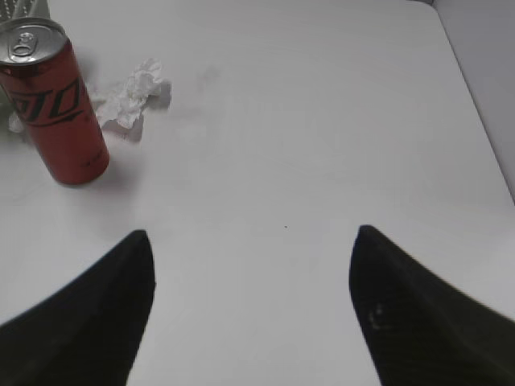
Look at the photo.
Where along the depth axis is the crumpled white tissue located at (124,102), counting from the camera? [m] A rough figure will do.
0.42 m
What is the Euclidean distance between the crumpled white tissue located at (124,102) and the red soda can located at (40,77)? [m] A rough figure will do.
0.15 m
